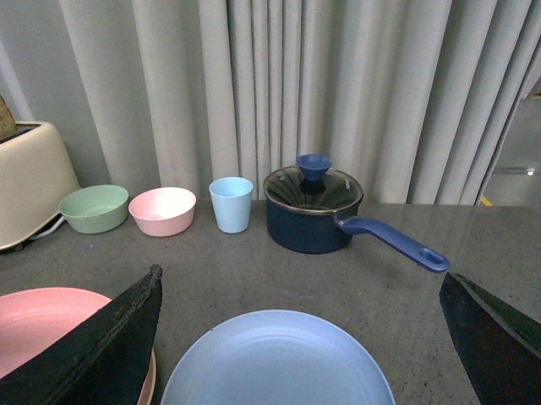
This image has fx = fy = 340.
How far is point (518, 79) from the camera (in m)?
0.557
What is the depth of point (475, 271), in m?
0.528
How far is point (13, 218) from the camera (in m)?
0.529
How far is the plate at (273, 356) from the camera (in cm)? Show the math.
Physical size: about 20.4 cm
Edge pixels: (182, 357), (371, 357)
Apparent size = 371 - 182 = 189 px
Distance from the camera = focal length * physical size / apparent size = 340 * 20.4 / 189 = 36.7 cm
